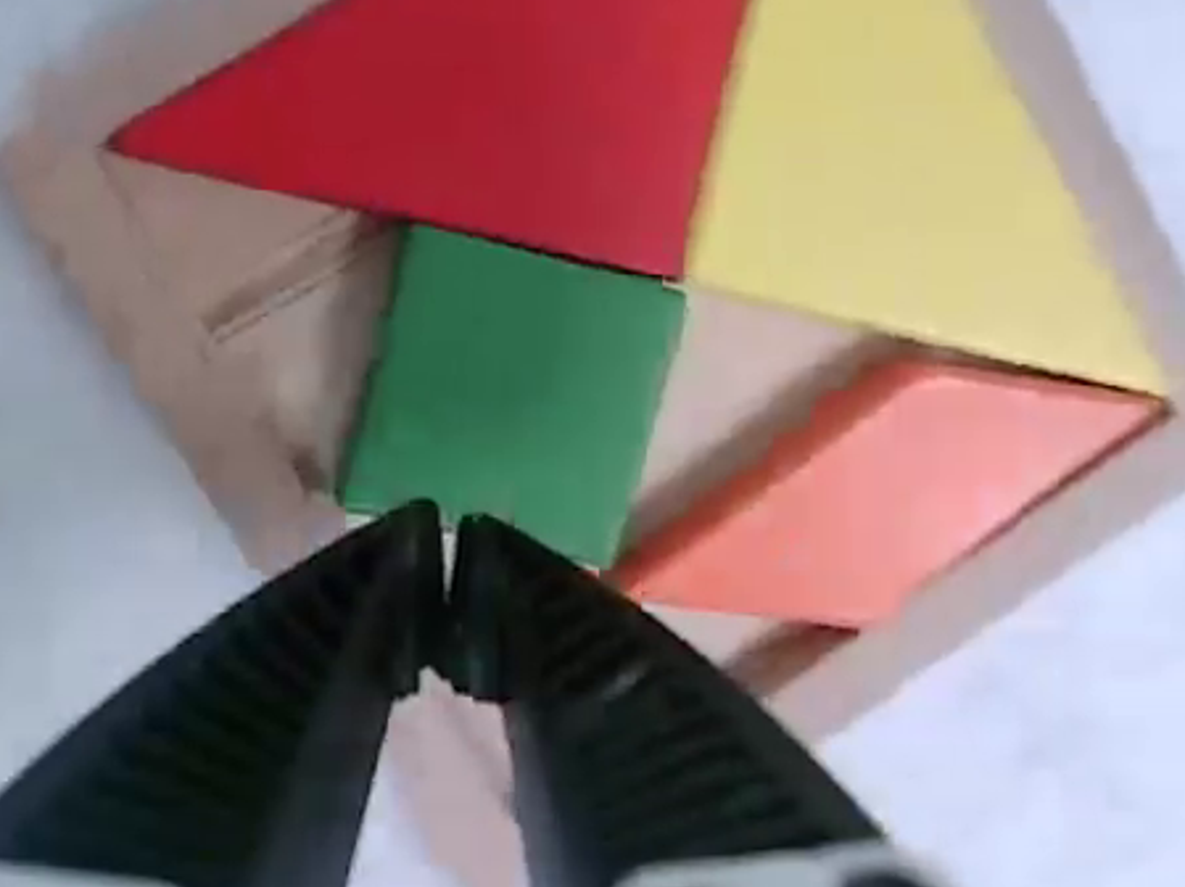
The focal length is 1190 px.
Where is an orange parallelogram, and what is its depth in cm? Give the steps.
Position in the image: (866, 492)
Endpoints: (819, 399), (944, 569)
Size in the image = sqrt((944 - 819)**2 + (569 - 399)**2) = 211 px
Actual size ~ 2.8 cm
Distance from the camera = focal length * actual size / size in the image = 1190 * 2.8 / 211 = 15.8 cm
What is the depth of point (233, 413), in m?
0.142
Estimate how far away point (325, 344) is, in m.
0.149
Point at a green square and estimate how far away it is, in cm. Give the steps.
Position in the image: (510, 384)
Endpoints: (376, 366), (651, 429)
Size in the image = sqrt((651 - 376)**2 + (429 - 366)**2) = 282 px
Actual size ~ 3.5 cm
Distance from the camera = focal length * actual size / size in the image = 1190 * 3.5 / 282 = 14.8 cm
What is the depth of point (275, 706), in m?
0.096
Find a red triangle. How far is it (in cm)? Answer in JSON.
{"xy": [529, 46], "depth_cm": 14.1}
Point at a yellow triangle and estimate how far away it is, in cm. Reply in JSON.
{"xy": [885, 125], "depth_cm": 14.8}
